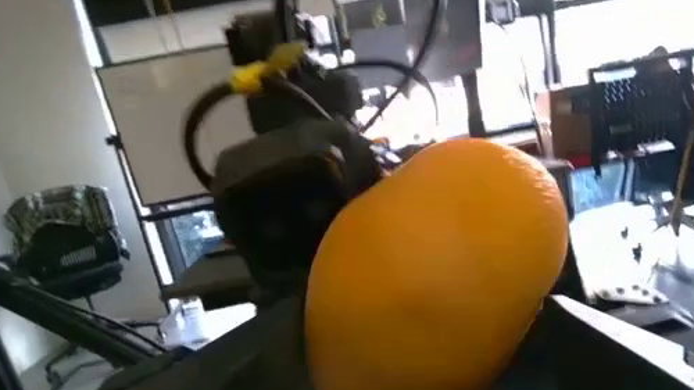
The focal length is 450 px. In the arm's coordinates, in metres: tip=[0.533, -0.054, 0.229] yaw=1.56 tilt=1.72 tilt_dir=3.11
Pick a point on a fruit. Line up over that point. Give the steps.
Fruit: pixel (437, 278)
Where the gripper would land: (432, 316)
Error right in the picture: about 0.002 m
Error up in the picture: about -0.011 m (measured parallel to the ground, though from here the point appears above the landing spot)
Picture right, in the arm's axes = (cos(yaw), sin(yaw)) = (cos(1.56), sin(1.56)) = (0.011, 1.000)
Picture up, in the arm's axes = (-sin(yaw), cos(yaw)) = (-1.000, 0.011)
Move = error right * picture right + error up * picture up = 0.002 * (0.011, 1.000) + (-0.011) * (-1.000, 0.011) = (0.011, 0.002) m
New position = tip + move = (0.533, -0.054) + (0.011, 0.002) = (0.544, -0.052) m
Distance to move = sqrt(0.011^2 + 0.002^2) = 0.011 m
Lined up before the move (within 0.02 m)? 0.011 < 0.02, so yes
